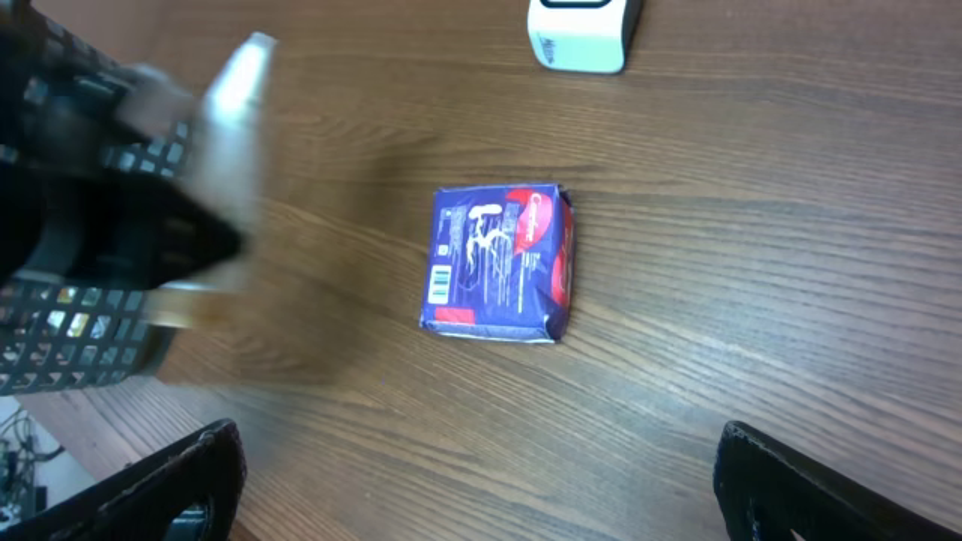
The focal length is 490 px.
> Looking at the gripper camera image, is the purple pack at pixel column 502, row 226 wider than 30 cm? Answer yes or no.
no
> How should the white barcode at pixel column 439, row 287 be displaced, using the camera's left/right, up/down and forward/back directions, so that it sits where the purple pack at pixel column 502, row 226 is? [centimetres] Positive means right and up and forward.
5.4, 5.2, -2.0
